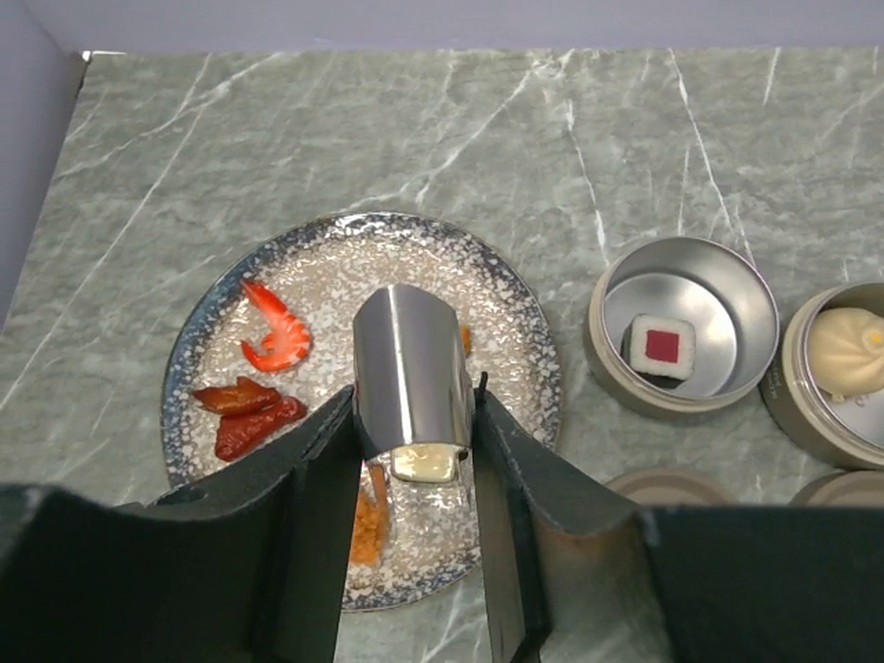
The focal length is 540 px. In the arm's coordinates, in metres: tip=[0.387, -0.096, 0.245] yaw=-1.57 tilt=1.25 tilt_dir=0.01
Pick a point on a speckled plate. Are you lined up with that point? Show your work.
Speckled plate: at (532, 347)
Going straight down, the gripper lands at: (418, 399)
Offset right in the image ≈ 0.062 m
Offset up in the image ≈ 0.092 m
Image right, in the arm's axes = (cos(yaw), sin(yaw)) = (cos(-1.57), sin(-1.57)) = (0.001, -1.000)
Image up, in the arm's axes = (-sin(yaw), cos(yaw)) = (1.000, 0.001)
Move = offset right × image right + offset up × image up = 0.062 × (0.001, -1.000) + 0.092 × (1.000, 0.001) = (0.092, -0.062) m
Goal = tip + move = (0.387, -0.096) + (0.092, -0.062) = (0.479, -0.158) m
Length of the move = √(0.092² + (-0.062)²) = 0.111 m
Lined up (within 0.02 m)? 0.111 ≥ 0.02, so no
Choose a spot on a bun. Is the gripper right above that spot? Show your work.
Bun: at (846, 347)
Going straight down, the gripper lands at: (418, 399)
Offset right in the image ≈ 0.257 m
Offset up in the image ≈ 0.082 m
Image right, in the arm's axes = (cos(yaw), sin(yaw)) = (cos(-1.57), sin(-1.57)) = (0.001, -1.000)
Image up, in the arm's axes = (-sin(yaw), cos(yaw)) = (1.000, 0.001)
Move = offset right × image right + offset up × image up = 0.257 × (0.001, -1.000) + 0.082 × (1.000, 0.001) = (0.082, -0.257) m
Goal = tip + move = (0.387, -0.096) + (0.082, -0.257) = (0.469, -0.353) m
Length of the move = √(0.082² + (-0.257)²) = 0.270 m
Lined up (within 0.02 m)? 0.270 ≥ 0.02, so no
